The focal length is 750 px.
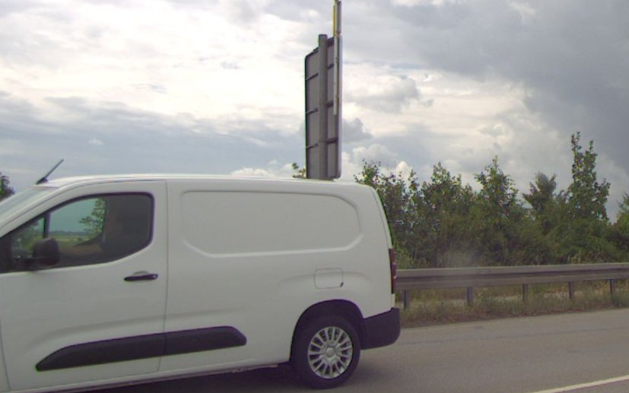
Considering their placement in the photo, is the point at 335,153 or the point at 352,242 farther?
the point at 335,153

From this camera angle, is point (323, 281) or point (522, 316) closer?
point (323, 281)

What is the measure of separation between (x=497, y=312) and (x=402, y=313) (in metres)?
4.88

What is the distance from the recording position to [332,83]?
15261 mm

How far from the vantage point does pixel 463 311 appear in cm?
1145

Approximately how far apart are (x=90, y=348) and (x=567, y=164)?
19877 mm

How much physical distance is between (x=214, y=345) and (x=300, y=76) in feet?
39.5

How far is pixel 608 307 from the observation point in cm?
1252

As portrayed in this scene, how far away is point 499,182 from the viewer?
20.8 m

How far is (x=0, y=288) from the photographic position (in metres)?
5.64

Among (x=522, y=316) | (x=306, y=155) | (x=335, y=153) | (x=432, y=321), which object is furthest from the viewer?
(x=306, y=155)

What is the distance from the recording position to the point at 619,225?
2211 cm

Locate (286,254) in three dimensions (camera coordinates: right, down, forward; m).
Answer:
(-0.23, 0.48, 6.62)

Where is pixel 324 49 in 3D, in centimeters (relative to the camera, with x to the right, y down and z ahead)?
(24, -292, 1585)

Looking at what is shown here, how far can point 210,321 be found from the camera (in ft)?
20.5

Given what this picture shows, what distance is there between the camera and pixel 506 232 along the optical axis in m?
19.9

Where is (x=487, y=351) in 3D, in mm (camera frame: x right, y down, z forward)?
(1973, 1713, 8362)

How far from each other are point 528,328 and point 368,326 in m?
4.11

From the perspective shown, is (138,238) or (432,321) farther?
(432,321)

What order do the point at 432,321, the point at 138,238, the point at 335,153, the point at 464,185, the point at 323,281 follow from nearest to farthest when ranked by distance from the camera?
1. the point at 138,238
2. the point at 323,281
3. the point at 432,321
4. the point at 335,153
5. the point at 464,185

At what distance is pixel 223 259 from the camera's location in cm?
632

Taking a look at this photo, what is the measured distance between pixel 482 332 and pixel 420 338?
2.81 meters

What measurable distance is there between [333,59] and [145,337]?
33.4 ft
